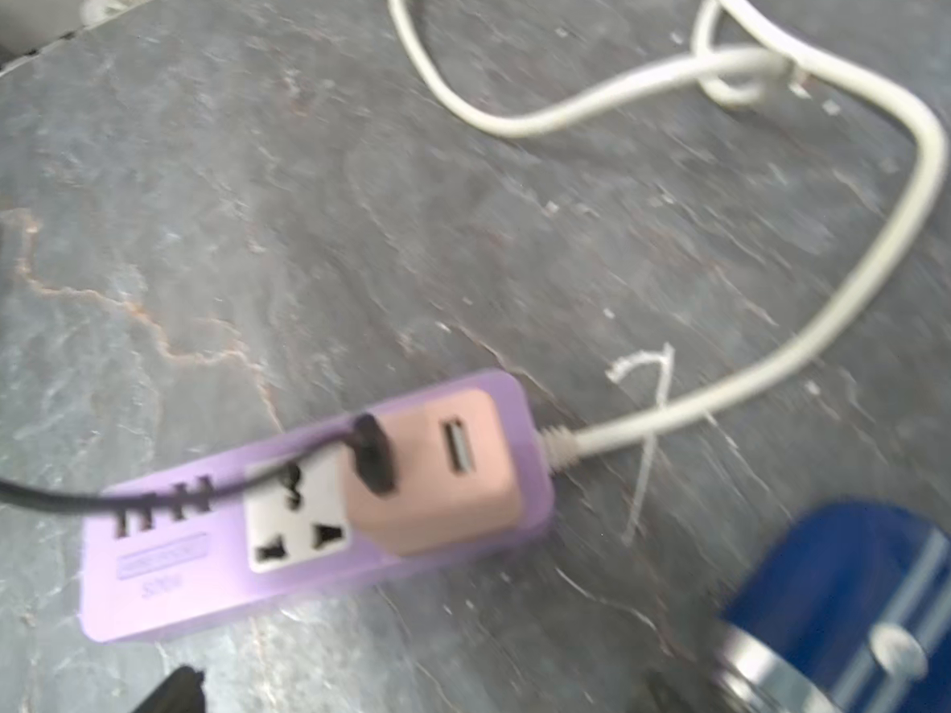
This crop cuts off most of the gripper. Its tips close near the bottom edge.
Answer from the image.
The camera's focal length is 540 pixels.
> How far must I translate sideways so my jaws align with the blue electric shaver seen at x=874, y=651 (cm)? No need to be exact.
Right: 11 centimeters.
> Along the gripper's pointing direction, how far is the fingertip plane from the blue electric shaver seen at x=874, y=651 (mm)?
28 millimeters.
